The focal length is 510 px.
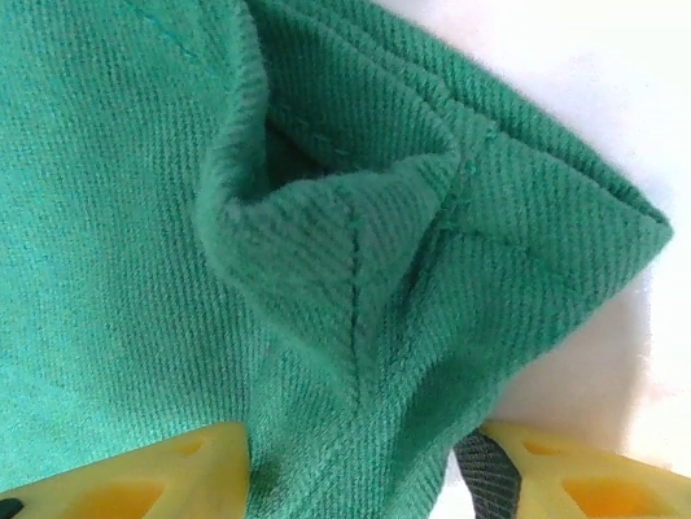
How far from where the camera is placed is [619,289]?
0.069 m

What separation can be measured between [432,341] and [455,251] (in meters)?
0.014

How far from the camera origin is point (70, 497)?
0.067 m

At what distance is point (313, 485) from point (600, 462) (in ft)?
0.145

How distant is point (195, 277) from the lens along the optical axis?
92 mm

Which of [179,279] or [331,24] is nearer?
[331,24]

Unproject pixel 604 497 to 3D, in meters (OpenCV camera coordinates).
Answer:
(0.037, 0.034, 0.071)

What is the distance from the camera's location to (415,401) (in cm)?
8.1

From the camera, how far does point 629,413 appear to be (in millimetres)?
83

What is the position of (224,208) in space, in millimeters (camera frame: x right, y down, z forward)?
(-15, -6, 65)

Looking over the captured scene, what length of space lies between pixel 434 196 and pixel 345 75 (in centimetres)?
2.2

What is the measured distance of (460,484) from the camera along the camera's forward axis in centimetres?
9.3

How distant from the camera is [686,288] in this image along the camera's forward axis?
7.3 centimetres

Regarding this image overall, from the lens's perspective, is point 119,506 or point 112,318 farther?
point 112,318

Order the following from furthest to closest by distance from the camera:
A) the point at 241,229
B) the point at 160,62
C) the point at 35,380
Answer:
the point at 35,380 → the point at 160,62 → the point at 241,229

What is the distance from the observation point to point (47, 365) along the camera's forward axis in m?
0.109

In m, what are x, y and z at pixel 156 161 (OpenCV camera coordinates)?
(-0.033, -0.017, 0.090)

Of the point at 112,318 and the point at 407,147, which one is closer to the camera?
the point at 407,147

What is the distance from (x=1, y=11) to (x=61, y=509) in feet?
0.264

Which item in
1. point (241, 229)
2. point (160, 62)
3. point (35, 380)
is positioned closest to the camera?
point (241, 229)

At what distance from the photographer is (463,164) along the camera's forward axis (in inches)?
2.77

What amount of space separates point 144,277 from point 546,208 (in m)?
0.070

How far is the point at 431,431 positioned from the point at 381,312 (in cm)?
2.1
